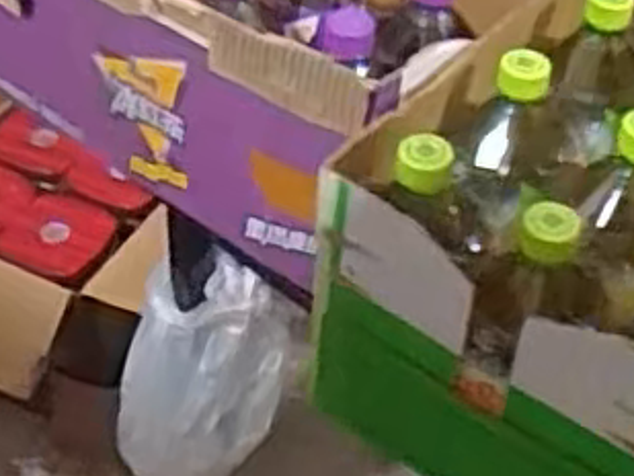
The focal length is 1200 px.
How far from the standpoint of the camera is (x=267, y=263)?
846mm

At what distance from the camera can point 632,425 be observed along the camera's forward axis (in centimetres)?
58.2

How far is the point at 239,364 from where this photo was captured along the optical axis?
119.2 centimetres

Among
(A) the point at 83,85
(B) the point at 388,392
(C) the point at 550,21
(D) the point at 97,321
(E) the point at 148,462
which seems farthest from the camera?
(D) the point at 97,321

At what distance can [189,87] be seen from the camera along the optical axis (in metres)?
0.803

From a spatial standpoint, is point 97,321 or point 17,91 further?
point 97,321

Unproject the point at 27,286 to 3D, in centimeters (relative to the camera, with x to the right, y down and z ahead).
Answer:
(-34.4, 5.8, 146.1)

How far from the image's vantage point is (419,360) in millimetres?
678

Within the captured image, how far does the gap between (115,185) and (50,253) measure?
0.378 feet

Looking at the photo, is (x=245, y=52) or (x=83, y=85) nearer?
(x=245, y=52)

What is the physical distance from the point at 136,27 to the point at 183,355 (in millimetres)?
455

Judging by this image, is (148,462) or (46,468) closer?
(148,462)

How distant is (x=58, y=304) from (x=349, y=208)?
876mm

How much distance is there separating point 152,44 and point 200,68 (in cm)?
4.0

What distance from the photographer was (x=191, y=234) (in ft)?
3.788

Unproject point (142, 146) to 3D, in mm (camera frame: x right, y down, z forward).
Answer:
(-126, -66, 882)

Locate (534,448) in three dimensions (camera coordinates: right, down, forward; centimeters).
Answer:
(11.9, 11.6, 65.2)

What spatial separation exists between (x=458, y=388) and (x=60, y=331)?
89.6cm

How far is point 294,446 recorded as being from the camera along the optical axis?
5.374 feet

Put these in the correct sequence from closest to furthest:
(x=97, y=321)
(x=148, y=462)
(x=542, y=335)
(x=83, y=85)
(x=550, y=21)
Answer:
(x=542, y=335), (x=550, y=21), (x=83, y=85), (x=148, y=462), (x=97, y=321)

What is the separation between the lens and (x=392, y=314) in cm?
66.8

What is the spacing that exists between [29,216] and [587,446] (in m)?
1.007

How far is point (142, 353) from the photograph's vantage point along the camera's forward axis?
121.5 centimetres
